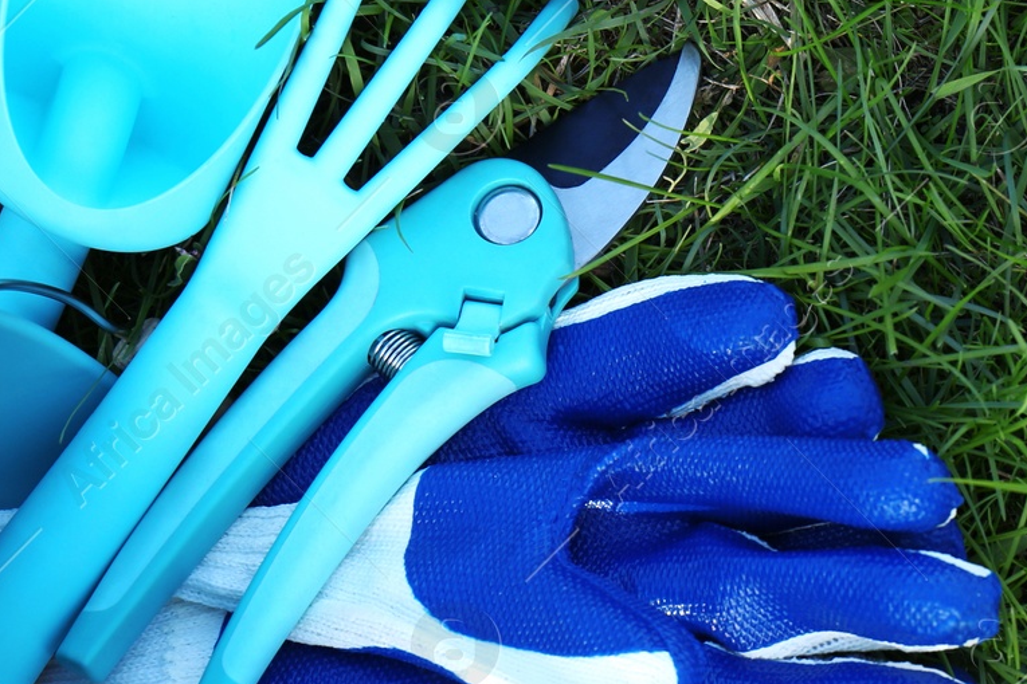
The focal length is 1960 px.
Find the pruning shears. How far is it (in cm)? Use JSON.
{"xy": [434, 368], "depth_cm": 44.3}
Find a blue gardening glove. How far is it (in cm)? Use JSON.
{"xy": [642, 515], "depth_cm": 45.5}
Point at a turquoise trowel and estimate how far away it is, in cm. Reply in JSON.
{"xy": [145, 7], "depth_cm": 46.4}
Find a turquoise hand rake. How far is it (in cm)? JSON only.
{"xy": [227, 306], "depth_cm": 45.1}
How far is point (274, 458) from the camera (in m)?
0.449
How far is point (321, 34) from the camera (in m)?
0.454
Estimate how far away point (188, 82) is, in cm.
47.0
